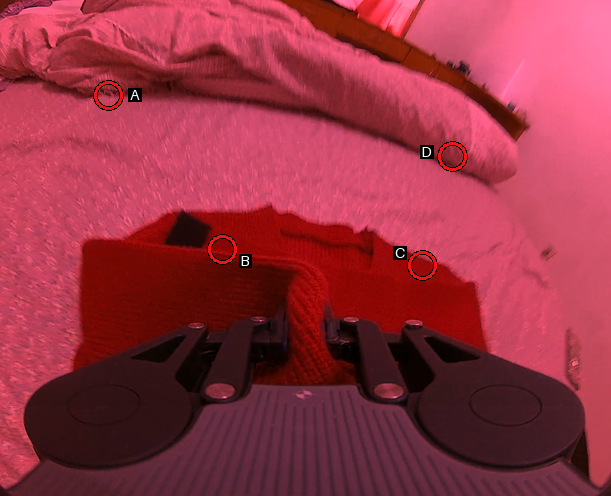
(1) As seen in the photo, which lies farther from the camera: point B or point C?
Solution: point C
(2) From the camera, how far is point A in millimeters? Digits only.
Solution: 413
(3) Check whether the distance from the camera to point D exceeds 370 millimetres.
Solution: Yes.
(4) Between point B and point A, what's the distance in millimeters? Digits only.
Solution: 453
